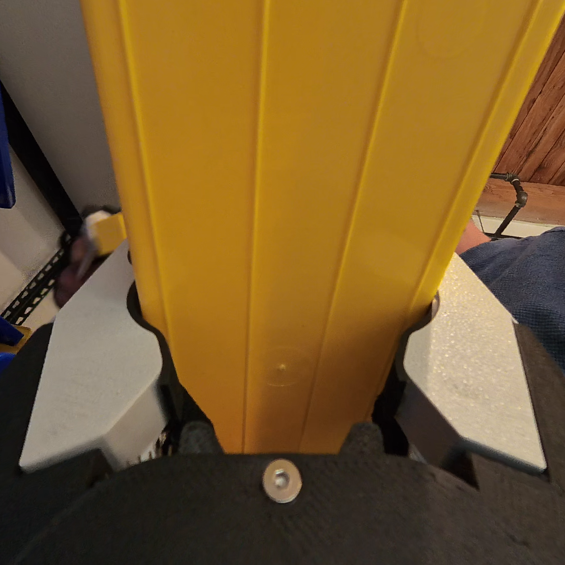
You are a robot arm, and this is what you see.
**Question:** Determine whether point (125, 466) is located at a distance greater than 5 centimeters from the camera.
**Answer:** yes

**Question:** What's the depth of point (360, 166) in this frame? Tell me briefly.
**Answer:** 6.5 centimeters.

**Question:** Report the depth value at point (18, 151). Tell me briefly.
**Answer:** About 72.3 centimeters from the camera.

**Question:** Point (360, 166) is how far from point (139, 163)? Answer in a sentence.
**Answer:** The distance is about 4.5 centimeters.

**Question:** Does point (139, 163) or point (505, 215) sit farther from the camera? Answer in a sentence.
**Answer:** Point (505, 215) is deeper.

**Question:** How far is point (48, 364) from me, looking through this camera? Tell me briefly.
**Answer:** 7.4 centimeters.

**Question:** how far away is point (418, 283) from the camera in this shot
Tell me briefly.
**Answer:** Maybe 8.3 centimeters.

